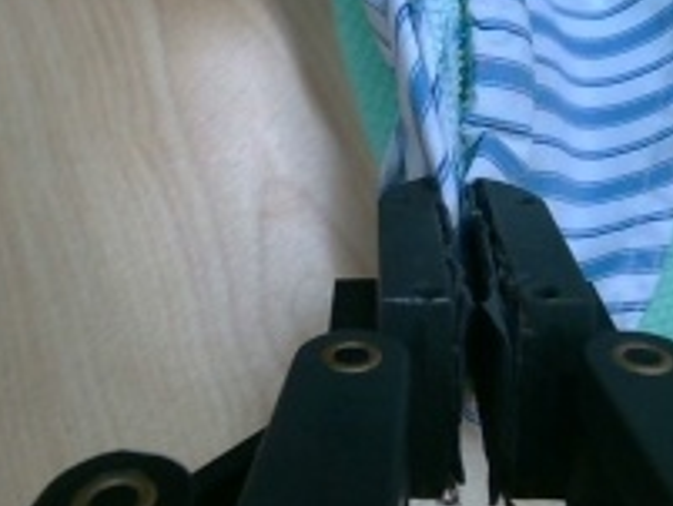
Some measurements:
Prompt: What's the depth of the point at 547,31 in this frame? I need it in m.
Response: Around 0.134 m.

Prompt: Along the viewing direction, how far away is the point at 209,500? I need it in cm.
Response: Around 6.2 cm.

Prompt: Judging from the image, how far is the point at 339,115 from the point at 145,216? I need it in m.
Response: Around 0.042 m.

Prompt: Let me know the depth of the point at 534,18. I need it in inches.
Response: Around 5.2 in.

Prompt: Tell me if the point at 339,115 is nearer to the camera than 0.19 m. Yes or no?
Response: Yes.

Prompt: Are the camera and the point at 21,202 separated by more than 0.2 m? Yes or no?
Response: No.

